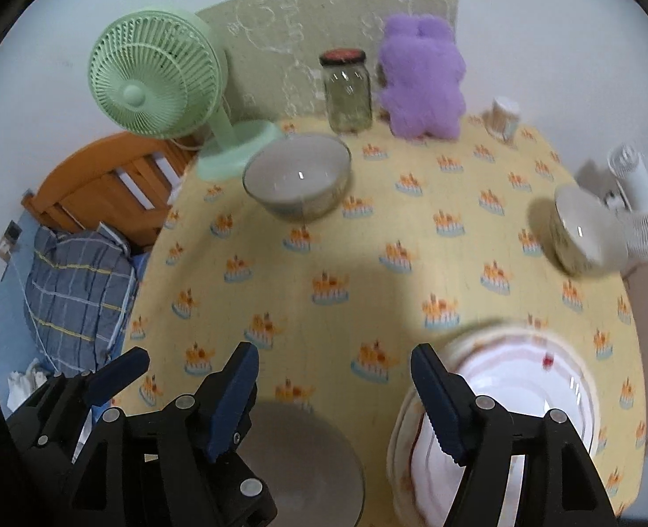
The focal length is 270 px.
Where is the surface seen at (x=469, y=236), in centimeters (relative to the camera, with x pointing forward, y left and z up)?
(28.8, -17.1, 3.3)

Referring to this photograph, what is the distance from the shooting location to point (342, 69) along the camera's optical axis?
330 mm

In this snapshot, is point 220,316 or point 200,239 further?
point 200,239

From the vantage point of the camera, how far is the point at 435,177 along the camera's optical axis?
345 millimetres

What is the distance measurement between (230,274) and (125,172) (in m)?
0.58

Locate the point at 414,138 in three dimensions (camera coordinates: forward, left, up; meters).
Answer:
(0.400, -0.148, 0.209)

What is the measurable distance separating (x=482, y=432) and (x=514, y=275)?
0.26m

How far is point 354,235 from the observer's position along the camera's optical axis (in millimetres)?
314

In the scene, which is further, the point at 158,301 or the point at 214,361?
the point at 158,301

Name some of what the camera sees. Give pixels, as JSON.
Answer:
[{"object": "white fan", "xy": [646, 208]}, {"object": "small bowl", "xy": [578, 236]}]

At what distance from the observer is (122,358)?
127mm

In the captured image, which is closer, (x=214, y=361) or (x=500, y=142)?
(x=214, y=361)

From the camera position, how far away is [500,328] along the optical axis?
7.48 inches

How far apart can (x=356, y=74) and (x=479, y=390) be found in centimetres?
42.8

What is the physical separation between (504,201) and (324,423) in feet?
1.14

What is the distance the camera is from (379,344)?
244 mm

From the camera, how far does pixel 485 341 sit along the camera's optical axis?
7.26 inches

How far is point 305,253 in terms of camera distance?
0.31m
